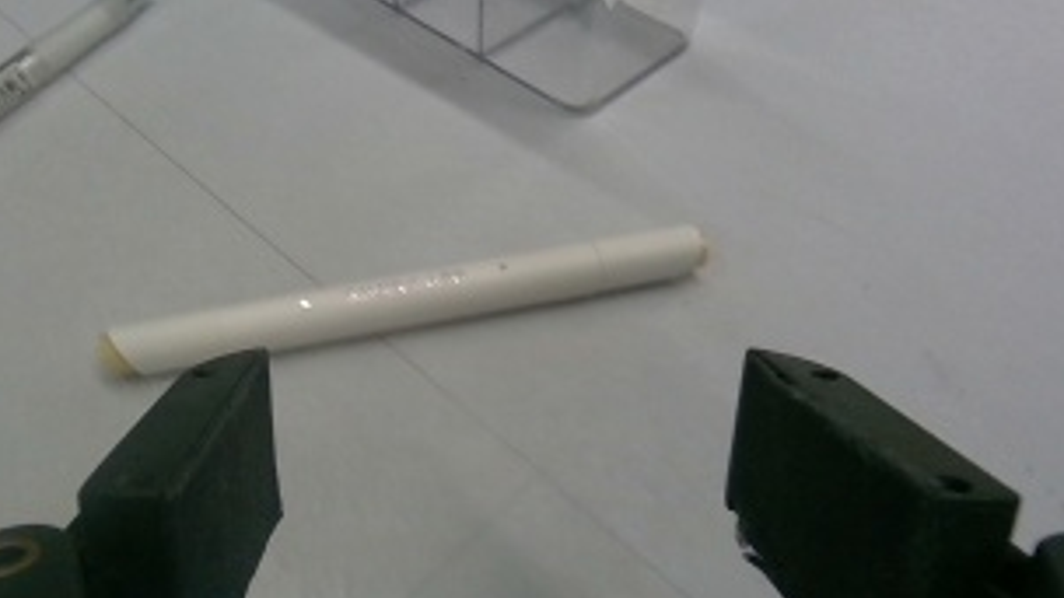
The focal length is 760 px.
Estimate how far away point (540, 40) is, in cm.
25.3
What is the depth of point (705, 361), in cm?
18.0
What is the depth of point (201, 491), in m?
0.073
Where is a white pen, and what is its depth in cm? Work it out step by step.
Location: (404, 302)
Edges: (102, 356), (708, 247)
Span in the image = √((708 - 102)² + (356 - 247)²) = 616 px
Physical span ≈ 14.7 cm
Distance = focal length · physical span / span in the image = 760 · 14.7 / 616 = 18.1 cm
